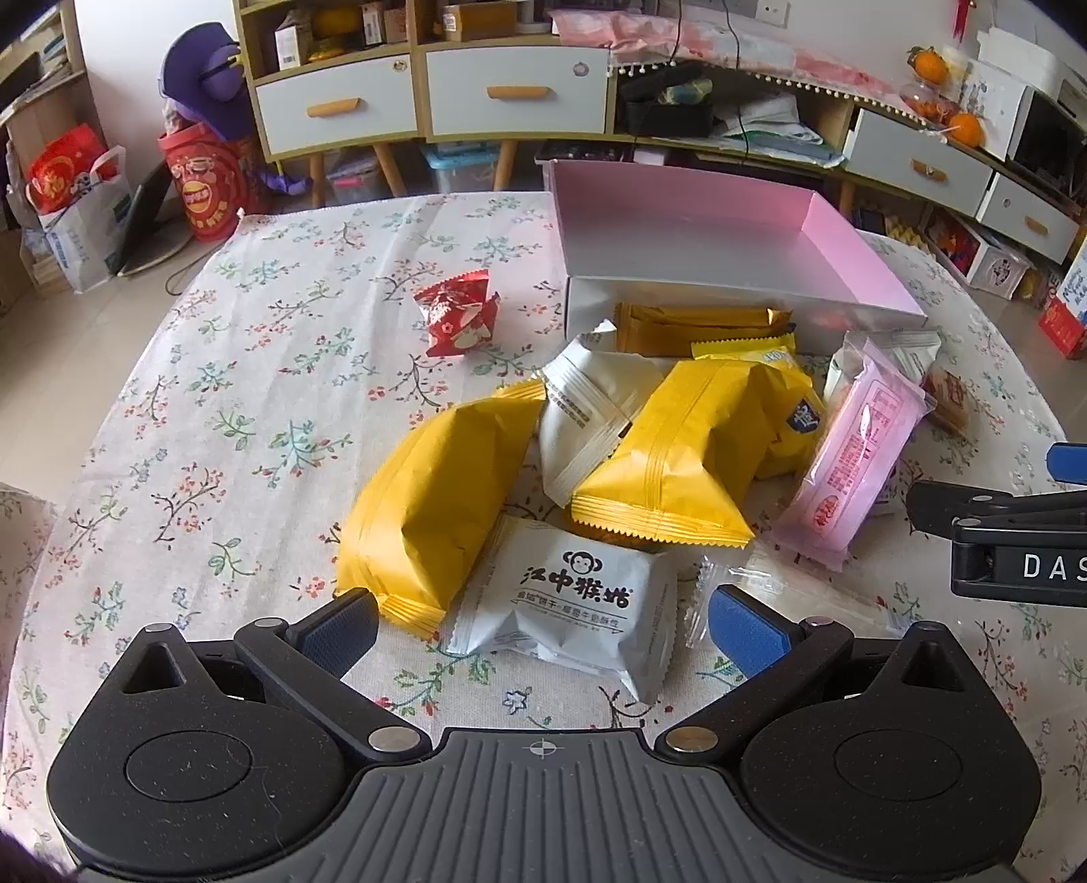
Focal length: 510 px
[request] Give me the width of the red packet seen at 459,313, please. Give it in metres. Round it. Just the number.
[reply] 0.04
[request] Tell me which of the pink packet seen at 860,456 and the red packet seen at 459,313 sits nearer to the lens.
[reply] pink packet
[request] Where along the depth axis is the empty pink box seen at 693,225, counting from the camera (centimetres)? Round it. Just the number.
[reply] 39
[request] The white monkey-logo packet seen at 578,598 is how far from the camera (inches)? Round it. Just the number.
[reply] 7
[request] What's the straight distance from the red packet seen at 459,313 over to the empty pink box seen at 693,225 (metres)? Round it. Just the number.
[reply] 0.25
